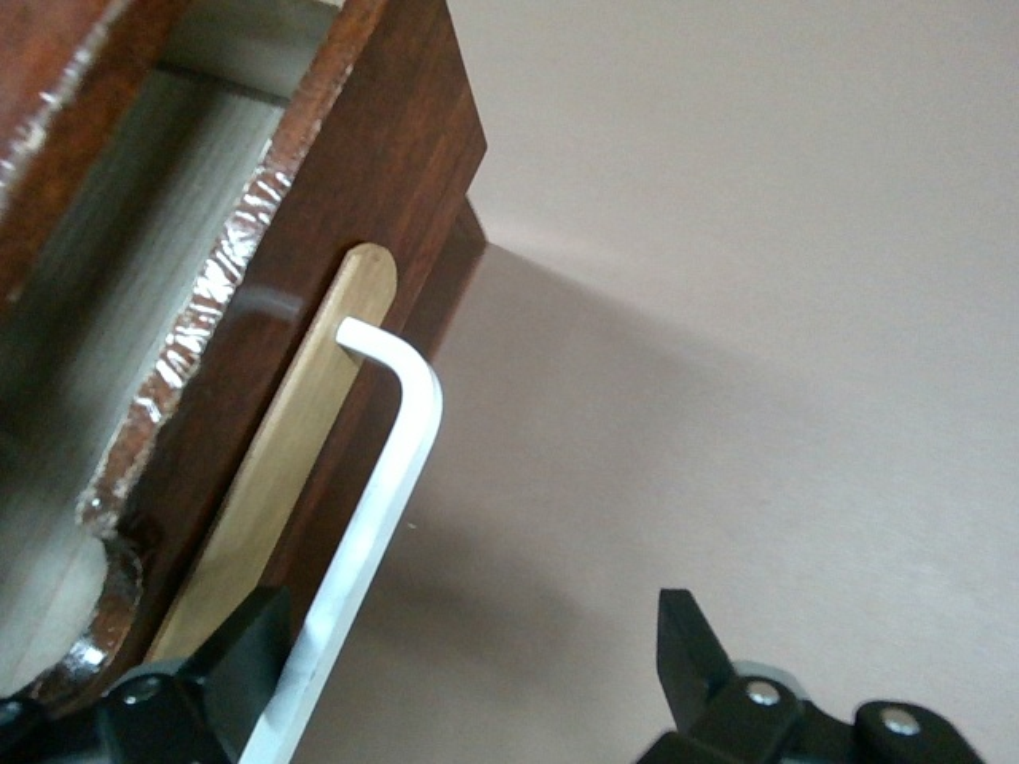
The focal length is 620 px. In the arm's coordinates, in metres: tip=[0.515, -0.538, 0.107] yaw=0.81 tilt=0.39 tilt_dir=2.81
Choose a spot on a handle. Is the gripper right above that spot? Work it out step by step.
Handle: at (374, 526)
Spot straight below the gripper: (540, 594)
Error right in the picture ≈ -0.014 m
Error up in the picture ≈ 0.024 m
Picture right, in the arm's axes = (cos(yaw), sin(yaw)) = (cos(0.81), sin(0.81)) = (0.689, 0.724)
Picture up, in the arm's axes = (-sin(yaw), cos(yaw)) = (-0.724, 0.689)
Move = error right · picture right + error up · picture up = -0.014 · (0.689, 0.724) + 0.024 · (-0.724, 0.689) = (-0.027, 0.006) m
Target = tip + move = (0.515, -0.538) + (-0.027, 0.006) = (0.488, -0.532) m
Length of the move = √((-0.027)² + 0.006²) = 0.028 m
Lined up (within 0.02 m)? 0.028 ≥ 0.02, so no
